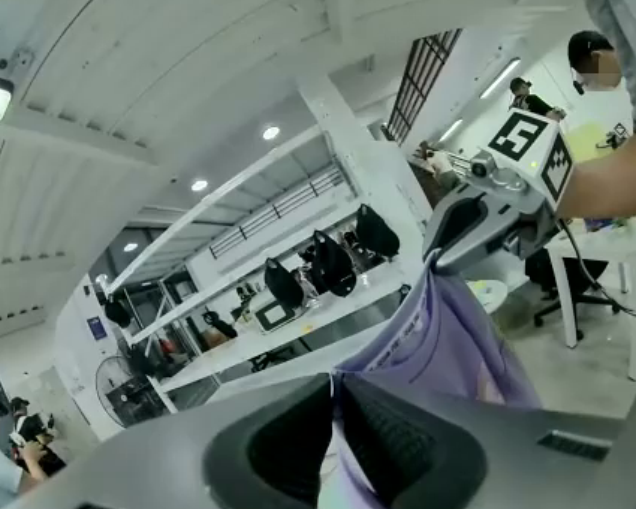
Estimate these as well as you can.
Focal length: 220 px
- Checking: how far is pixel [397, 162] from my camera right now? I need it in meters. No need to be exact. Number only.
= 3.25
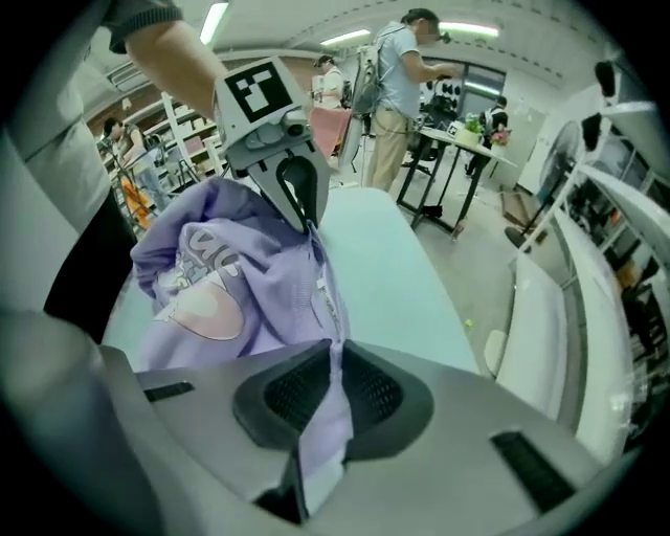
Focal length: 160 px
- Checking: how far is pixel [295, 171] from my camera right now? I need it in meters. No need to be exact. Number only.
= 0.19
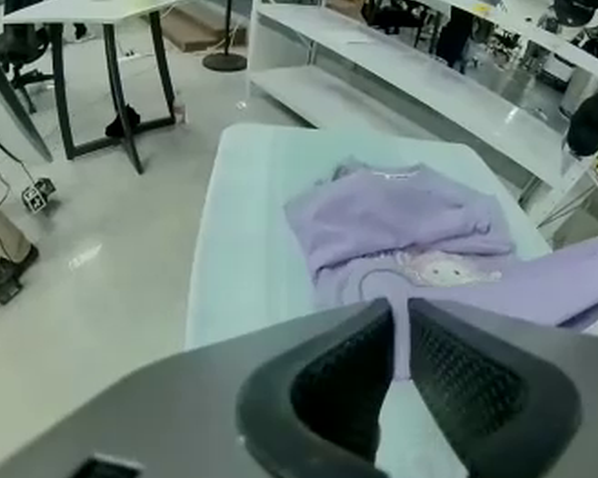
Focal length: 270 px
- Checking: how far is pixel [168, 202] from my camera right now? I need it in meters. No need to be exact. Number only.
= 1.26
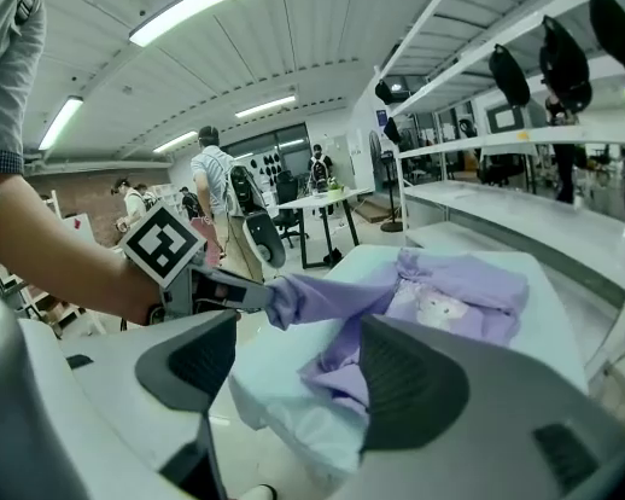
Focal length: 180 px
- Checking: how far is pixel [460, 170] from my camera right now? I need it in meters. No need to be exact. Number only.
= 4.47
